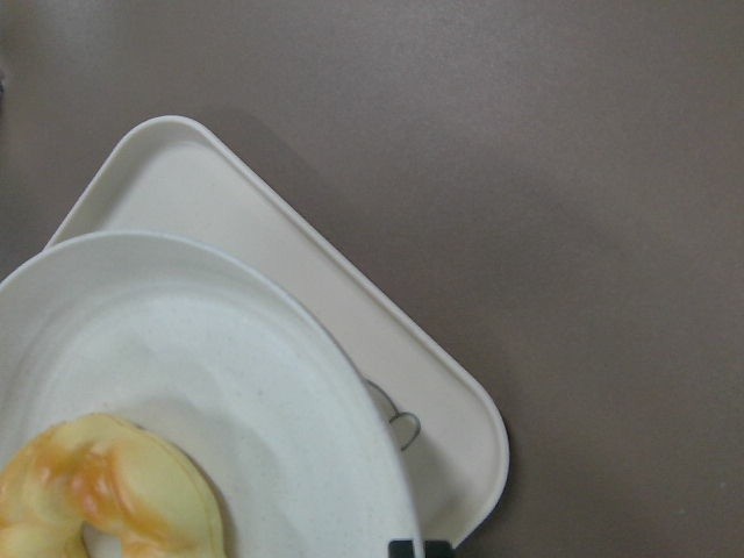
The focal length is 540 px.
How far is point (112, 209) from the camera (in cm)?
26.8
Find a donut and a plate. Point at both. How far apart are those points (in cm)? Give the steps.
Donut: at (104, 487), depth ≈ 18.4 cm
Plate: at (176, 336), depth ≈ 20.0 cm
Gap in the image plane ≈ 5.3 cm
Depth gap = 20.0 − 18.4 = 1.6 cm
Distance = √(gap in the image plane² + depth gap²) = √(5.3² + 1.6²) = 5.5 cm
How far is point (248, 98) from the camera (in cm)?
24.8
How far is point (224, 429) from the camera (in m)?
0.197
